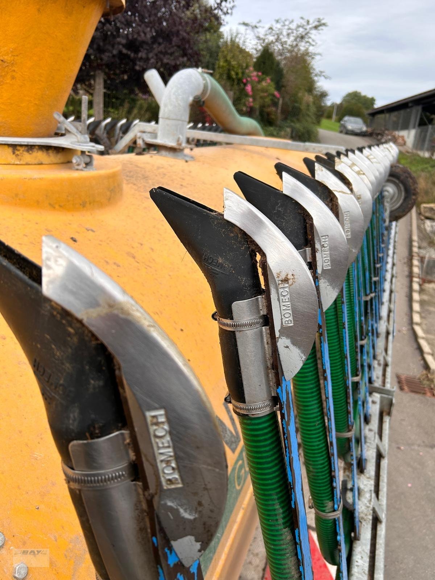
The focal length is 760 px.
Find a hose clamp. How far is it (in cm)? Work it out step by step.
Position in the image: (98, 477)
Opposite edges: (66, 479), (134, 474)
Span in pixels = √((134 - 66)² + (479 - 474)²) = 68 px
True span ≈ 6.4 cm
Distance = focal length × true span / span in pixels = 760 × 6.4 / 68 = 71.5 cm
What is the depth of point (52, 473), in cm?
84.1
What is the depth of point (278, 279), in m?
0.863
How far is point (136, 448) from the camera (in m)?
0.713
